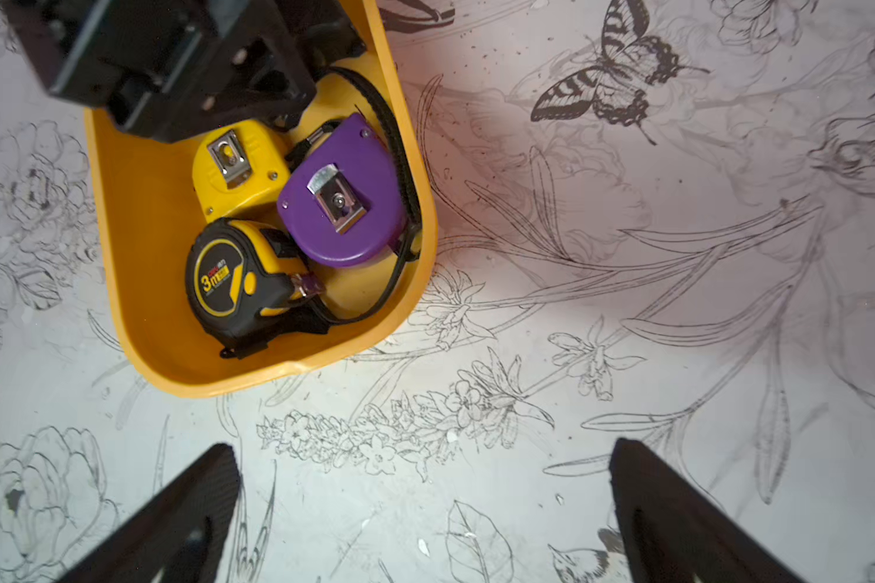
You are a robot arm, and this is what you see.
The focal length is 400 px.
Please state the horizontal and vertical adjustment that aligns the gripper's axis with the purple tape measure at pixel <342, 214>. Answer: 4.5cm to the left, 0.7cm up.
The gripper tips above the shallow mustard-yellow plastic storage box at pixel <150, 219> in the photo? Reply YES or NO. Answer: NO.
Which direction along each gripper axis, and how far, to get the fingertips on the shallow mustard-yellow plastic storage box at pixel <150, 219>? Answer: 15.2cm to the left, 0.0cm up, 13.6cm forward.
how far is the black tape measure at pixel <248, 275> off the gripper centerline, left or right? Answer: 9.1cm to the left.
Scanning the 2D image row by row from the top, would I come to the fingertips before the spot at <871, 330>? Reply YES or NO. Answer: NO.
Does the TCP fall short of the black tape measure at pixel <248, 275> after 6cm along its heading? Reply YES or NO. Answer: YES.
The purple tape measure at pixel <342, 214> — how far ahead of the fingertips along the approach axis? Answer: About 12.8cm.
